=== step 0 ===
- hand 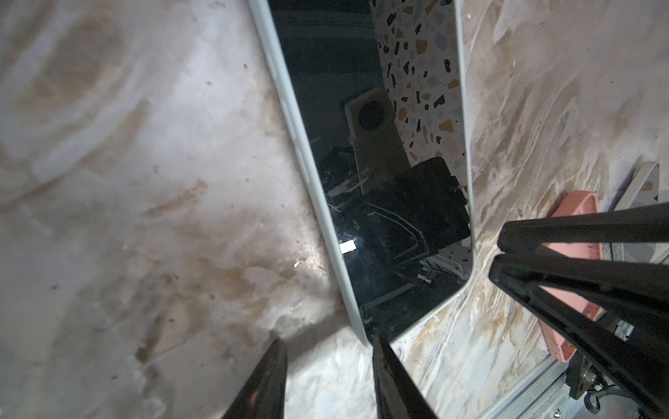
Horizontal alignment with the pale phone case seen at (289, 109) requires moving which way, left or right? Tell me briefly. Hmm, left.
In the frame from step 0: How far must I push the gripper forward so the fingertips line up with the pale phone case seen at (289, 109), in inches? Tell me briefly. 0.9 inches in the pointing direction.
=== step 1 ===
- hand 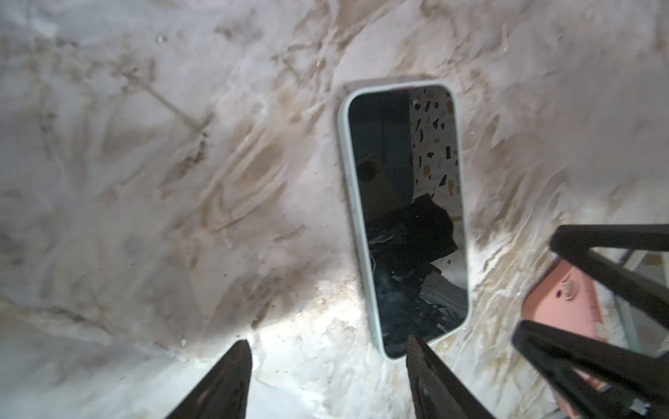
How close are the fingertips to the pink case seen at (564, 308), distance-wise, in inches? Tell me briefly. Estimated at 9.8 inches.
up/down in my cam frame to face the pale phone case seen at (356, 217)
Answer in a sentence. It's up.
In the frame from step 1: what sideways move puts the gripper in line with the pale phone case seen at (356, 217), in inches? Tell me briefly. Close to 0.6 inches right.
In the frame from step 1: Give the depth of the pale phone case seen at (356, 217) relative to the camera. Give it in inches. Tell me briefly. Close to 5.2 inches.
